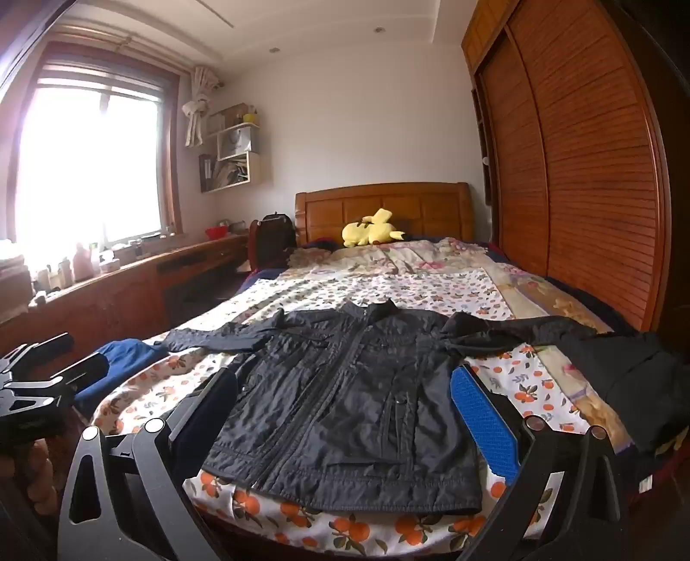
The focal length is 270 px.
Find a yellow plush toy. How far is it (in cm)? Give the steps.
Pixel: (374, 228)
Edge pixels: (342, 234), (390, 224)
Apparent span = √((390 - 342)² + (234 - 224)²) = 49 px
True span ≈ 37.6 cm
Distance from the camera = focal length · true span / apparent span = 270 · 37.6 / 49 = 207.2 cm
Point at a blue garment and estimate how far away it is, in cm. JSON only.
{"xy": [128, 357], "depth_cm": 53.9}
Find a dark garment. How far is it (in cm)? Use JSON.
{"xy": [343, 417], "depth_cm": 39.0}
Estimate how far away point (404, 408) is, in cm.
39.0
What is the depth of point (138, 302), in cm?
110.8
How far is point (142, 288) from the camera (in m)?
1.138
